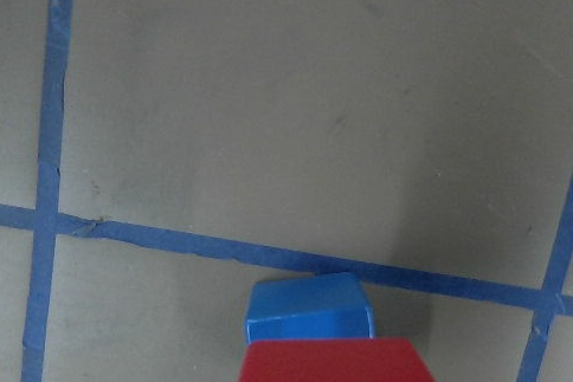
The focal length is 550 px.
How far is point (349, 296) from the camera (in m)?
0.222
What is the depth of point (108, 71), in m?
0.237
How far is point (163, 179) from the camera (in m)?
0.247
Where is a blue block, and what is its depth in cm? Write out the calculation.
Position in the image: (327, 306)
Edges: (248, 309), (370, 304)
Span in pixels = √((370 − 248)² + (309 − 304)²) = 122 px
Real span ≈ 4.9 cm
Depth = focal length × real span ÷ span in pixels = 550 × 4.9 ÷ 122 = 22.1 cm
